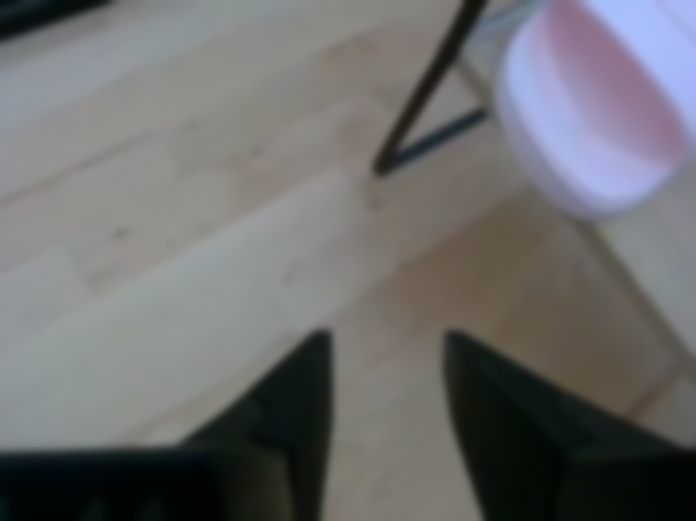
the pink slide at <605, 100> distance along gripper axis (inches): 4.8
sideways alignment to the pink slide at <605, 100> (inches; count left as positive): -4.1
